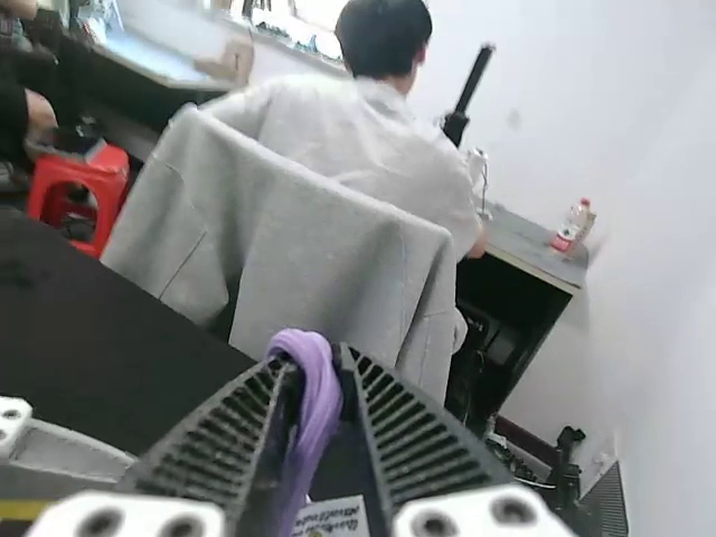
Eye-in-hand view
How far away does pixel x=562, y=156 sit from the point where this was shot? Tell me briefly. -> Close to 6.7ft.
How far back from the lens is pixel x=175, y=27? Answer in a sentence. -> Its depth is about 9.4ft.
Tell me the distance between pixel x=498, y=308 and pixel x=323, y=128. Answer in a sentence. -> They're about 4.6ft apart.
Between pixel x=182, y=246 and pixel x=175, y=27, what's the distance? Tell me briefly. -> About 8.3ft.
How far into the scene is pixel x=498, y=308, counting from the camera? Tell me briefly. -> 6.8ft or so.
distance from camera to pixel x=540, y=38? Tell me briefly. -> Roughly 6.4ft from the viewpoint.
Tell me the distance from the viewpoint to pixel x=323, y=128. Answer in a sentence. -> That's 3.1ft.
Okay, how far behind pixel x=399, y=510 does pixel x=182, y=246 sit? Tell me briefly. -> Looks like 2.3ft.
